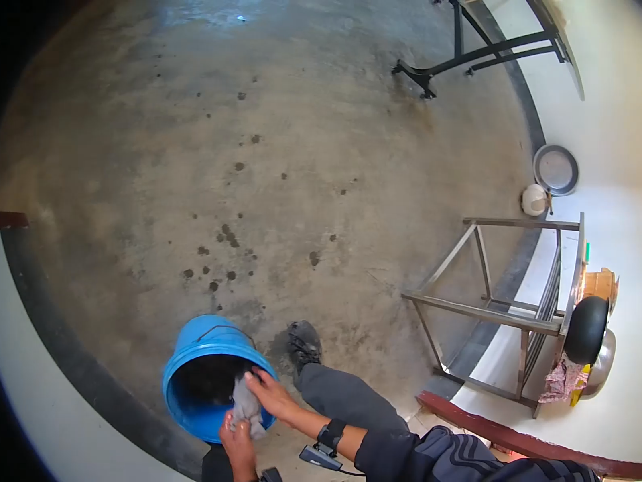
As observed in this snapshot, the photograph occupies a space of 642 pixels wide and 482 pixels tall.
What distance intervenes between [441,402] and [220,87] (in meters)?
1.596

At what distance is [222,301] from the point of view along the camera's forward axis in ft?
2.091

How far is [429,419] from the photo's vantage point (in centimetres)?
115.1

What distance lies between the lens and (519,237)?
155.9 cm

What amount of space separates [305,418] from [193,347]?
24.0 centimetres

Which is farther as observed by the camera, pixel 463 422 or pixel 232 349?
pixel 463 422

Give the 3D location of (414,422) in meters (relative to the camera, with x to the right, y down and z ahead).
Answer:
(0.514, 1.078, 1.092)

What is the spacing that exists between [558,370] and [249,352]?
0.825m

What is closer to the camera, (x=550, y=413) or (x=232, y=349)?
(x=232, y=349)

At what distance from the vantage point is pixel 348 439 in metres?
0.286

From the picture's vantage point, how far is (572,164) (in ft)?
5.180

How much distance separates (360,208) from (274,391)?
64.9 cm

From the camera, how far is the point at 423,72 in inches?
32.51

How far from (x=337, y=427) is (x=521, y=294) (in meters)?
1.512

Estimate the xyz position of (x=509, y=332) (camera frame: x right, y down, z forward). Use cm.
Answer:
(106.4, 52.5, 103.6)

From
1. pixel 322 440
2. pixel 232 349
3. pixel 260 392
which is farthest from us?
pixel 232 349

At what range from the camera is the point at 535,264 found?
1288 millimetres

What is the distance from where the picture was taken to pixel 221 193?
0.629 metres

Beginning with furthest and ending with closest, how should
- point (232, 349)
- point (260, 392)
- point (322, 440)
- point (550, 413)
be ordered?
1. point (550, 413)
2. point (232, 349)
3. point (260, 392)
4. point (322, 440)

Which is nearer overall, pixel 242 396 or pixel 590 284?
pixel 242 396

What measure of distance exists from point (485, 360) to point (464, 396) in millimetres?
257

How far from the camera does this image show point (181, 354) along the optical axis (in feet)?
1.237

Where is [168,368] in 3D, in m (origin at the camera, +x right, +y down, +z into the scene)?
(-0.305, 0.236, 0.362)
